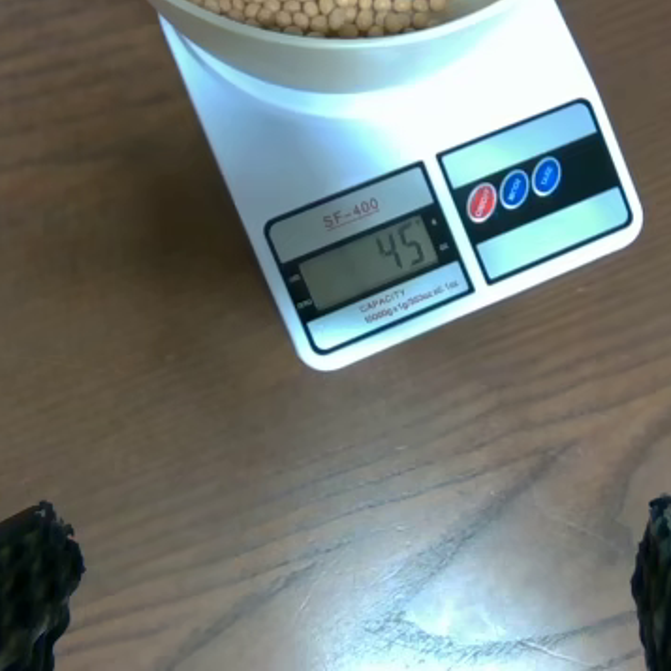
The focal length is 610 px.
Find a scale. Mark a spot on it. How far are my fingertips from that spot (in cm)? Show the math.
Where the fingertips would meet: at (353, 549), depth ≈ 9.5 cm
Scale: at (436, 190), depth ≈ 23.7 cm
Forward = object depth − fingertip depth = 23.7 − 9.5 = 14.2 cm
Right of the fingertips ≈ 3.1 cm
Down from the fingertips ≈ -8.9 cm
Distance = √(forward² + right² + down²) = √(14.2² + 3.1² + (-8.9)²) = 17.0 cm
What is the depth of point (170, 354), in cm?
24.5
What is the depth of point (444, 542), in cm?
24.3
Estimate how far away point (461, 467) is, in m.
0.25
